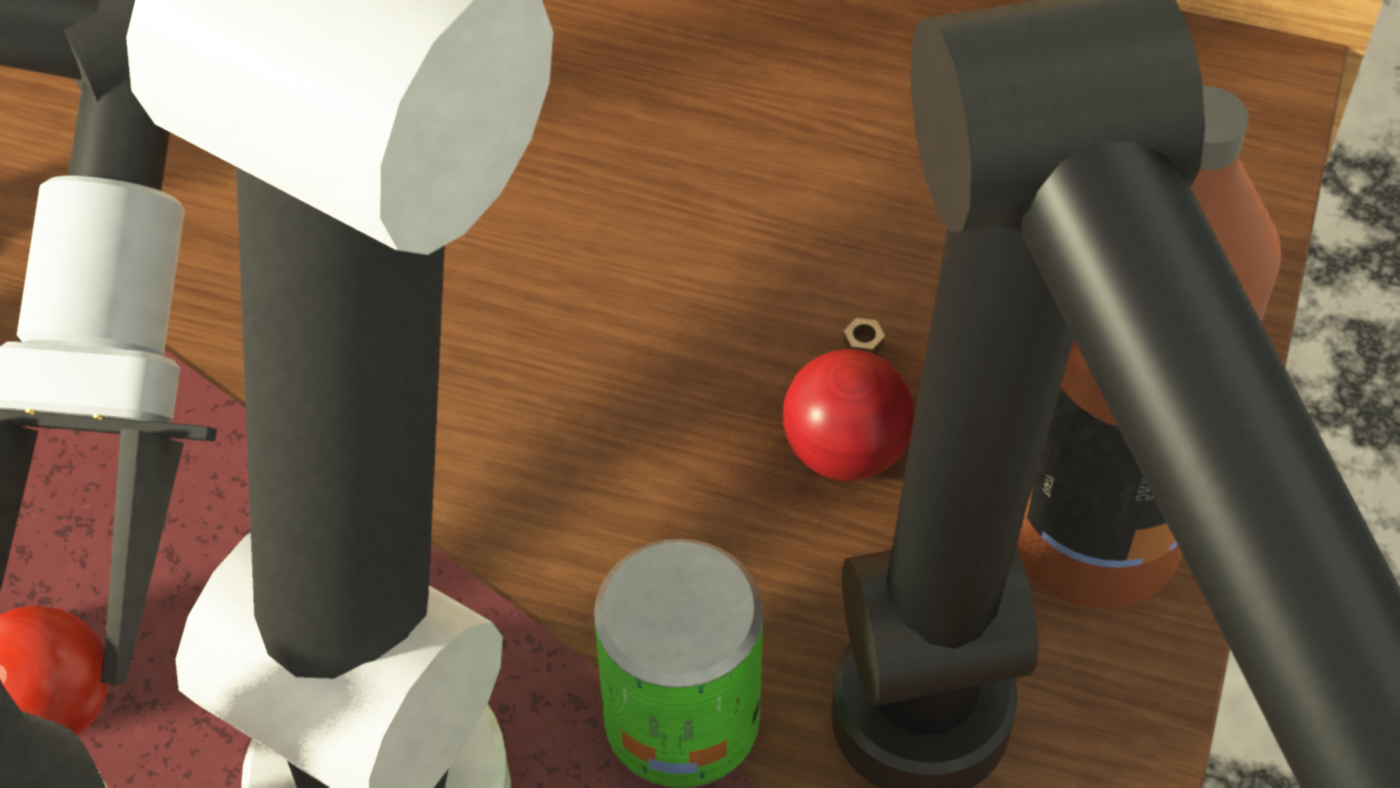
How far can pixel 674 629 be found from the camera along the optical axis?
935 mm

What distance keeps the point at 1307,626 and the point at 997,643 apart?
33.2 centimetres

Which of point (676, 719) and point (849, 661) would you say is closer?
point (676, 719)

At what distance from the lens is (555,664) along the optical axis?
3.442 ft

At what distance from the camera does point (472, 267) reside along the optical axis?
1.195m

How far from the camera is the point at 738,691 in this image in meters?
0.950

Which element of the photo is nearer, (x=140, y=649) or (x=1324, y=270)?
(x=140, y=649)

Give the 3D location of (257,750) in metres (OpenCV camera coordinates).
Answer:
(-0.203, 0.163, 0.985)

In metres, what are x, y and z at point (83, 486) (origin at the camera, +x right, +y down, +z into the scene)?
(-0.318, 0.048, 1.111)

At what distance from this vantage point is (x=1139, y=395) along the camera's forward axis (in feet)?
2.026

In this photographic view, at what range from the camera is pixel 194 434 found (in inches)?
37.15

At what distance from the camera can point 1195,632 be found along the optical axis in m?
1.059

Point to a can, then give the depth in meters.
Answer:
(680, 661), 0.926 meters

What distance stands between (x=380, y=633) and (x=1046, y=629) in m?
0.369

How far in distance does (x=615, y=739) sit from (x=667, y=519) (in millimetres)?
139

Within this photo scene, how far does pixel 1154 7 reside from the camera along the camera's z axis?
631 mm

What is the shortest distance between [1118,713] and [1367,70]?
1.465 metres

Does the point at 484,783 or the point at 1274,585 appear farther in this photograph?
the point at 484,783

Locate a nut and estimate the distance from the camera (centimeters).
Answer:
[865,330], 116.2 centimeters
